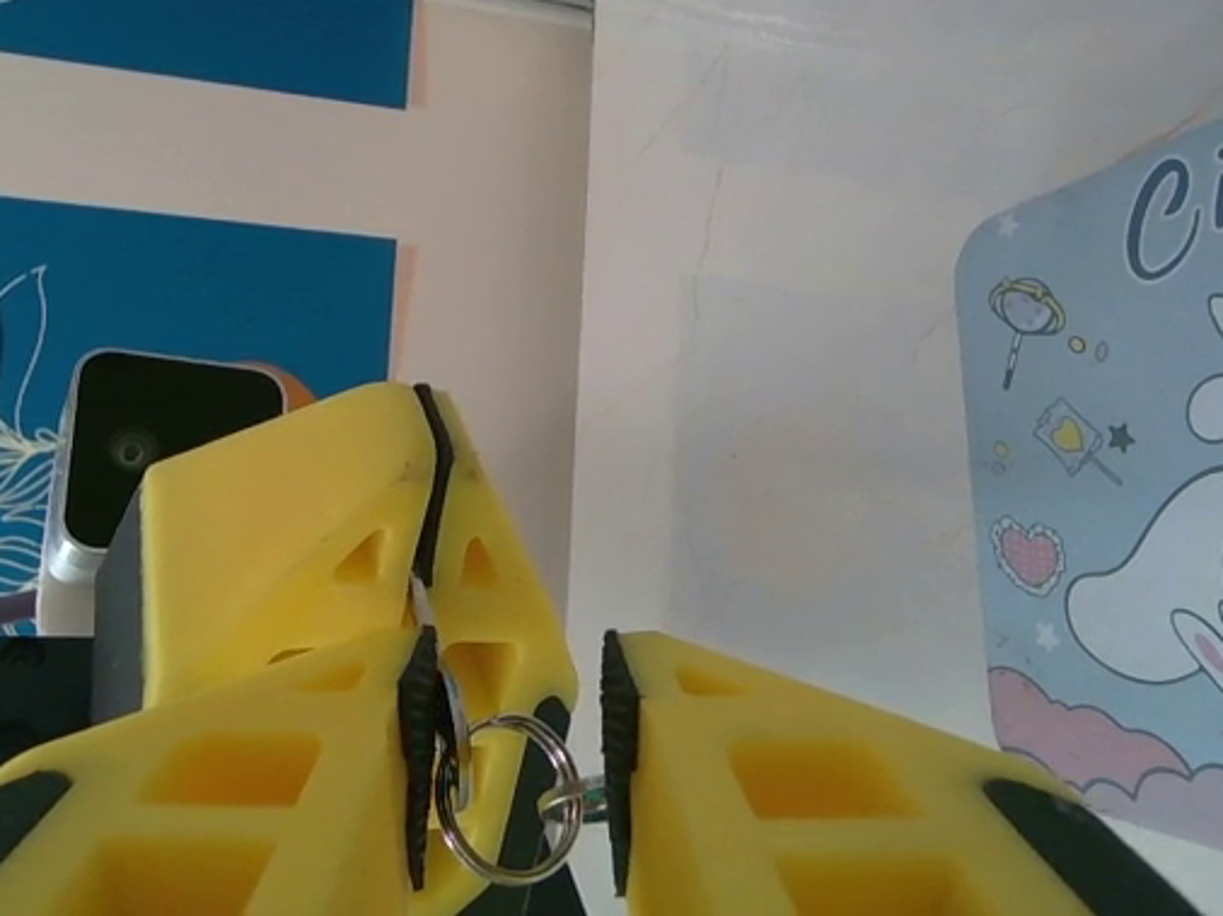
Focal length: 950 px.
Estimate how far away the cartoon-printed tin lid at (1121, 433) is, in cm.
18.7
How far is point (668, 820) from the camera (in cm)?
6.6
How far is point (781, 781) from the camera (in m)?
0.071
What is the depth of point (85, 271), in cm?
68.5
